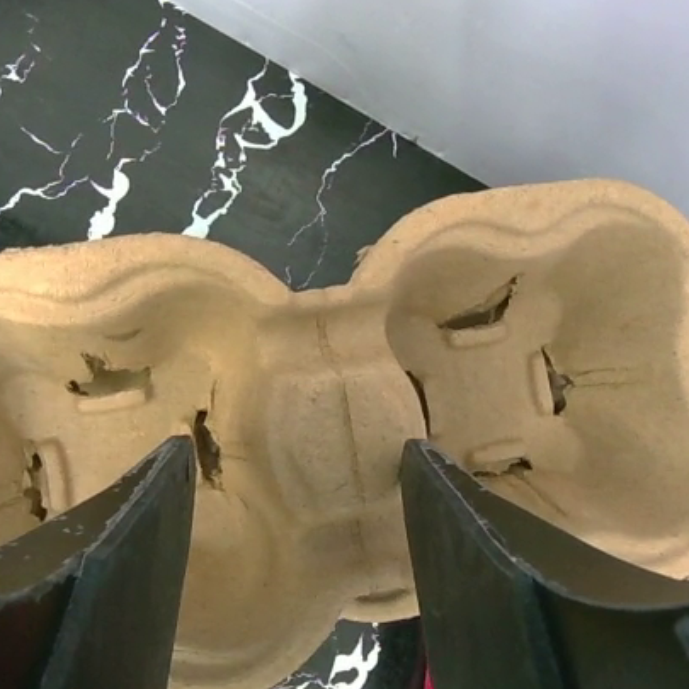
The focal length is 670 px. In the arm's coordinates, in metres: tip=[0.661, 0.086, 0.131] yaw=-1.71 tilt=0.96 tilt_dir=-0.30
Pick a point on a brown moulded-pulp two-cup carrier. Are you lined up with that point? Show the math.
Brown moulded-pulp two-cup carrier: pixel (541, 330)
Going straight down, the gripper lands at: (296, 451)
Error right in the picture ≈ 0.073 m
Error up in the picture ≈ 0.030 m
Picture right, in the arm's axes = (cos(yaw), sin(yaw)) = (cos(-1.71), sin(-1.71)) = (-0.139, -0.990)
Picture up, in the arm's axes = (-sin(yaw), cos(yaw)) = (0.990, -0.139)
Move = error right · picture right + error up · picture up = 0.073 · (-0.139, -0.990) + 0.030 · (0.990, -0.139) = (0.020, -0.076) m
Target = tip + move = (0.661, 0.086) + (0.020, -0.076) = (0.681, 0.010) m
Distance to move = √(0.020² + (-0.076)²) = 0.079 m
Lined up (within 0.02 m)? 0.079 ≥ 0.02, so no
